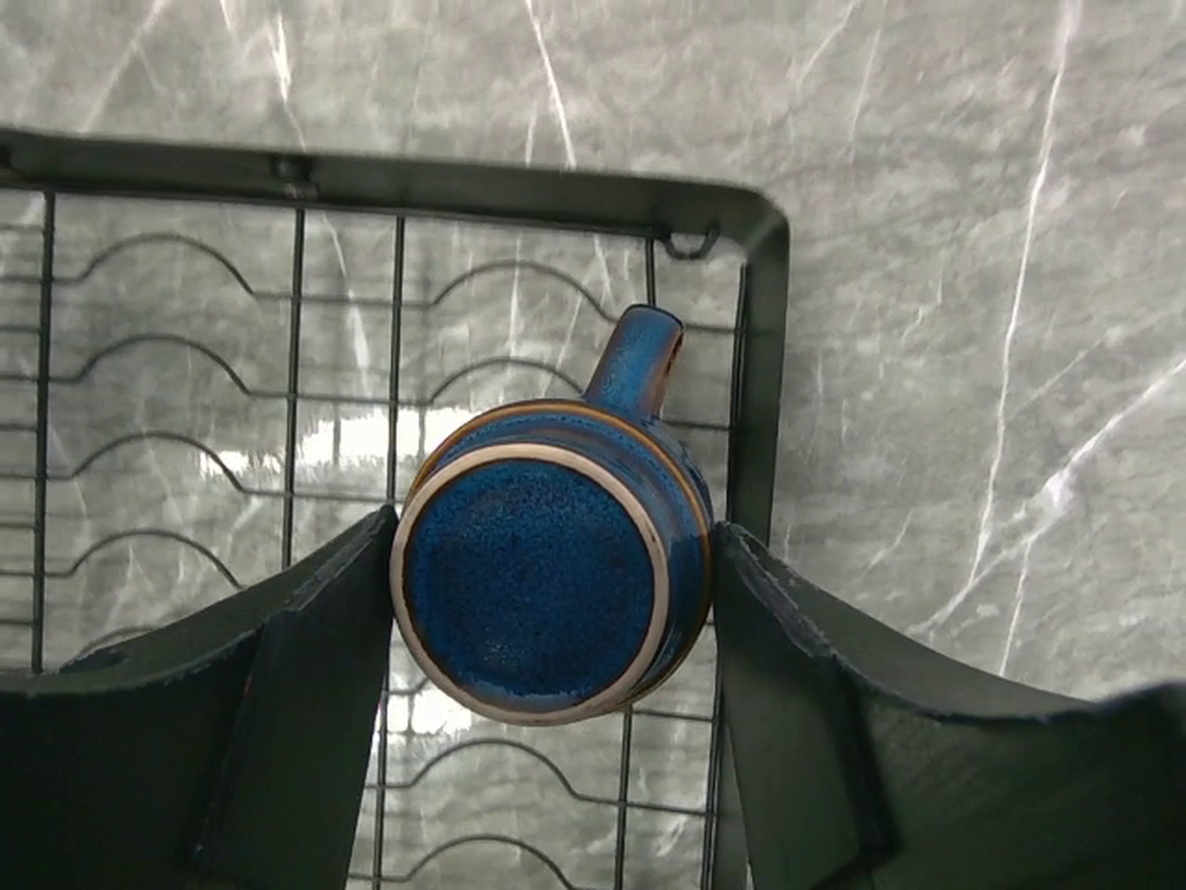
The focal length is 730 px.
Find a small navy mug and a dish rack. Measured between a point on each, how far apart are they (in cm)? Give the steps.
Small navy mug: pixel (549, 555), depth ≈ 12.2 cm
Dish rack: pixel (245, 334), depth ≈ 28.2 cm
Offset across the image ≈ 14.3 cm
Depth offset = 28.2 - 12.2 = 16.0 cm
Distance = √(offset across the image² + depth offset²) = √(14.3² + 16.0²) = 21.5 cm
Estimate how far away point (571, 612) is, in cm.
12.2
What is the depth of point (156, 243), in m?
0.280
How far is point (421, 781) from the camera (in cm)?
28.7
